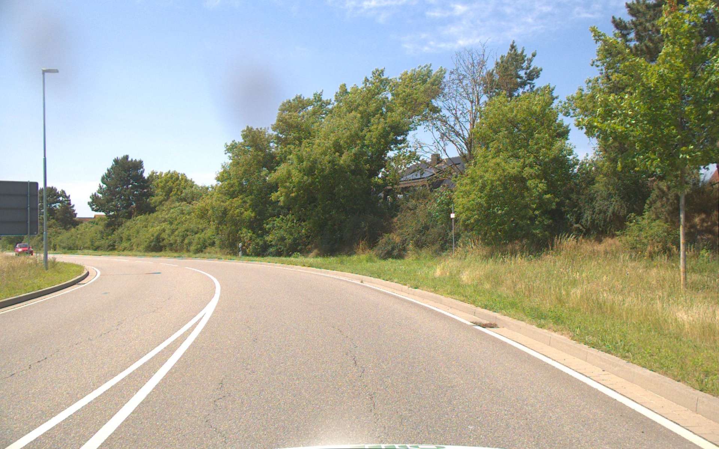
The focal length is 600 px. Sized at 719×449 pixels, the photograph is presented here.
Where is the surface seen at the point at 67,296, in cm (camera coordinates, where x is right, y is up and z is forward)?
(-809, -195, 1645)

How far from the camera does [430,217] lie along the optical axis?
32.1 m

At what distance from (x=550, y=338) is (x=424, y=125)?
25.3 m

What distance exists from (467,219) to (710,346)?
21.8 meters

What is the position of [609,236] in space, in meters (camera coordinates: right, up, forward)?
(9.74, -0.58, 24.16)

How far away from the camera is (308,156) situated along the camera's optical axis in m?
36.5

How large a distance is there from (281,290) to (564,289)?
714cm

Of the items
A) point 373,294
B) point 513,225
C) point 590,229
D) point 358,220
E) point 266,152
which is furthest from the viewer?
point 266,152

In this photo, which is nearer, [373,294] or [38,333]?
[38,333]

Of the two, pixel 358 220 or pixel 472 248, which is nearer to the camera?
pixel 472 248

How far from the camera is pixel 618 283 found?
1153 cm

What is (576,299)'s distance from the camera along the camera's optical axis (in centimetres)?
1153

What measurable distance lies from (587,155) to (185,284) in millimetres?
19291

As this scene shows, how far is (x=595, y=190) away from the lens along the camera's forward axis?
85.5 feet

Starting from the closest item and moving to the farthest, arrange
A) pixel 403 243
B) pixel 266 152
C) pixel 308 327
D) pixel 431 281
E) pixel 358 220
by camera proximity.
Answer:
pixel 308 327 < pixel 431 281 < pixel 403 243 < pixel 358 220 < pixel 266 152

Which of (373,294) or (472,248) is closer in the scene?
(373,294)

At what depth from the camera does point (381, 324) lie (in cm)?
993

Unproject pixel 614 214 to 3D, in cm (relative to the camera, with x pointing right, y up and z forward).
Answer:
(986, 25, 2396)

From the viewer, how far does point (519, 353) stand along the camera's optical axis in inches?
293

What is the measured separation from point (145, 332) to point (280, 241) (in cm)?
3358

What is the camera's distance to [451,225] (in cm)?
3035

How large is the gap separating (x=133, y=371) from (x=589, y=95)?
20.8 meters

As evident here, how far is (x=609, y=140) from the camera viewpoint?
491 inches
